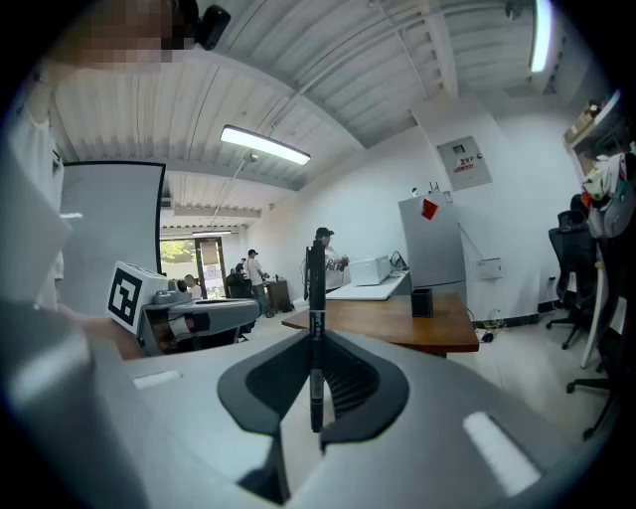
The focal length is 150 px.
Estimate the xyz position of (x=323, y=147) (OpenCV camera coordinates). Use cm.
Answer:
(6.8, -175.1, 215.5)

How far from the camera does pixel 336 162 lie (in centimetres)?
247.4

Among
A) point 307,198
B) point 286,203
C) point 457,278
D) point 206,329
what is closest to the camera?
point 206,329

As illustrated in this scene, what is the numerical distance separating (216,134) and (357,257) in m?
2.722

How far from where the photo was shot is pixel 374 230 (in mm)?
2158

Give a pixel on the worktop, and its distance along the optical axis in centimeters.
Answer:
(388, 323), 65.7 centimeters

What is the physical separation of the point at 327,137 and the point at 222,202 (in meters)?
2.826

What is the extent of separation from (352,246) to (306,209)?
1.297 m

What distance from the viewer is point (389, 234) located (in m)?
2.017

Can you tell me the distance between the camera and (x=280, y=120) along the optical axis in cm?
150.8

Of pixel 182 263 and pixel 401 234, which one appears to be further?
pixel 182 263

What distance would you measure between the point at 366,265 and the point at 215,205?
3793 mm

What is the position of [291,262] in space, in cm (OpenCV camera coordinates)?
(-64.7, 19.9, 347.0)

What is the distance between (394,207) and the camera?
192.8 centimetres

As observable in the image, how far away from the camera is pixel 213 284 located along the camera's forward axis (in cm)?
446.2

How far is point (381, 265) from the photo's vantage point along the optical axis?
56.12 inches

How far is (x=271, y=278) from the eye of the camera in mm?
4077

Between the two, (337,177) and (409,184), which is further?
(337,177)

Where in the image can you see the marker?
[315, 289]
